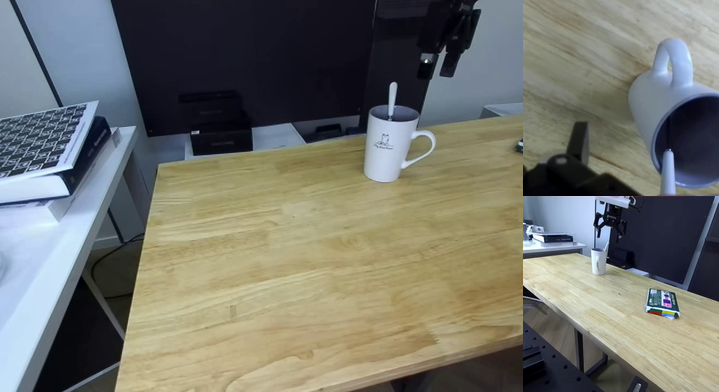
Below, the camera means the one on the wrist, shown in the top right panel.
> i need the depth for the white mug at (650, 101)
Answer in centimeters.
The white mug at (650, 101) sits about 25.6 centimeters away.
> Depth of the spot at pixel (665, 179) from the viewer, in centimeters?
Looks like 21.6 centimeters.
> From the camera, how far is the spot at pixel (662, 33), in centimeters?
Roughly 33.0 centimeters from the viewpoint.
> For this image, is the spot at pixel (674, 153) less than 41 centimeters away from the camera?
Yes.
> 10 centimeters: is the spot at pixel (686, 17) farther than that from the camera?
Yes.
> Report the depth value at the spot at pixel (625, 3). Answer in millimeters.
312 millimeters.
